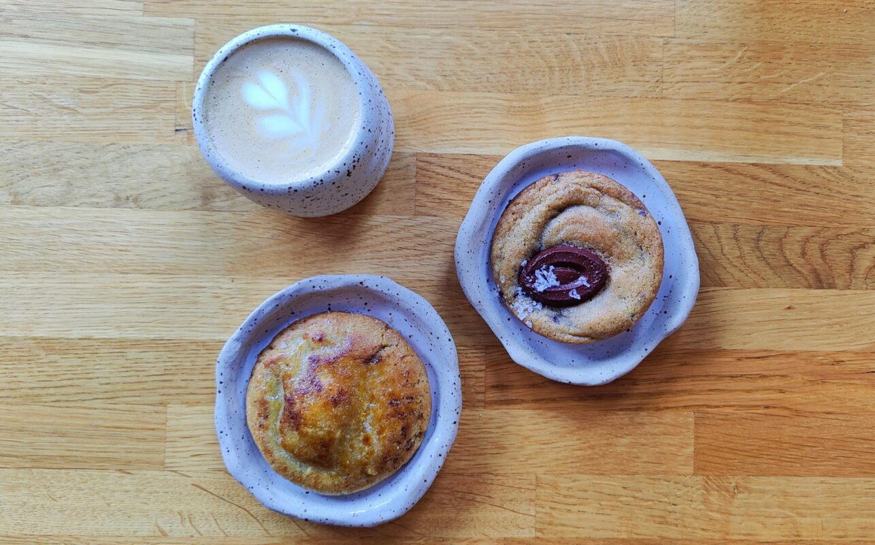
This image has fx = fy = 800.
Prompt: What's the straight distance from the lavender speckled plate at (348, 300) over to the golden baked pastry at (337, 401) (cm)? Round it. Write numbers in words.
Response: Five centimetres

Prompt: Distance of the point at (79, 154) relative to the speckled ceramic cup at (293, 119) (cm)? Round it. Write numbers in words.
Response: Fourteen centimetres

Prompt: What's the z-distance of the melted chocolate piece from the camera (cm)? Round it. Write numbers in words.
Response: Thirty-eight centimetres

Prompt: Judging from the image, how far is the melted chocolate piece at (563, 276) from the cup rim at (269, 34) (cm)? Round it. Write numbers in words.
Response: Seventeen centimetres

Prompt: What is the depth value of the golden baked pastry at (337, 401) (cm)? Round it. Write numbers in words.
Response: Thirty-seven centimetres

Prompt: Compute the depth of the cup rim in camera coordinates. Report lengths in cm. Round it. Write numbers in words.
Response: Thirty-four centimetres

Prompt: Estimate the distance between the camera and the point at (356, 119). Report lengths in cm. Round it. Write numbers in words.
Response: Thirty-five centimetres

